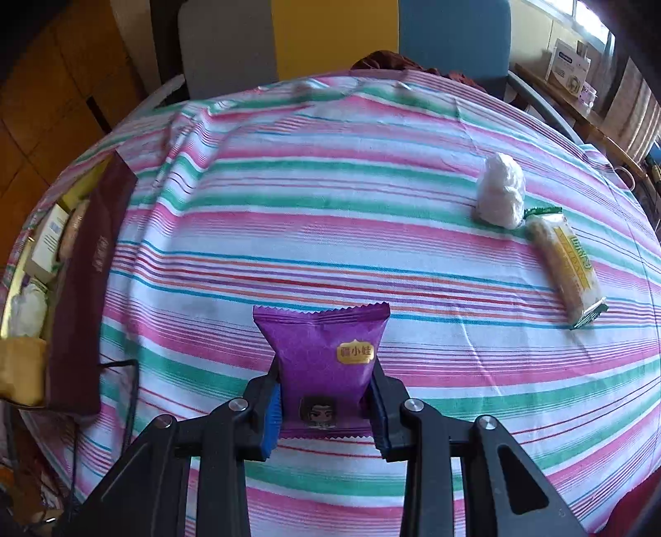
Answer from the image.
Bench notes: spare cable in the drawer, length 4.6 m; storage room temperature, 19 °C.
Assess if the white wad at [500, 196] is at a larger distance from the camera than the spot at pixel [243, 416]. yes
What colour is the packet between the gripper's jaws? The packet is purple.
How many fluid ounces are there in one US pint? There are 16 US fluid ounces in one US pint.
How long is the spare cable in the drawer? 4.6 m
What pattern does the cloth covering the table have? Multicoloured stripes
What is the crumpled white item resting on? It is resting on a table covered with a cloth.
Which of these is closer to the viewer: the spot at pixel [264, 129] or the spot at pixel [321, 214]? the spot at pixel [321, 214]
